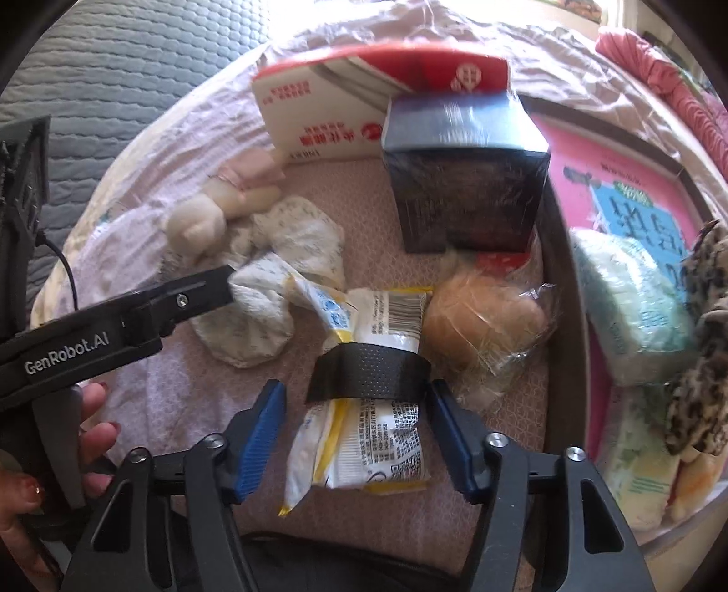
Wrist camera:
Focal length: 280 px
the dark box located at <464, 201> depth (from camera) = 11.6 cm
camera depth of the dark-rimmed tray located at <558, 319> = 9.7 cm
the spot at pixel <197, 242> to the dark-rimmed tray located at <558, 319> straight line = 18.5 cm
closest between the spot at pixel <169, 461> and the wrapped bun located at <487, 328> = the spot at pixel <169, 461>
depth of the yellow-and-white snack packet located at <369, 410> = 8.8 cm
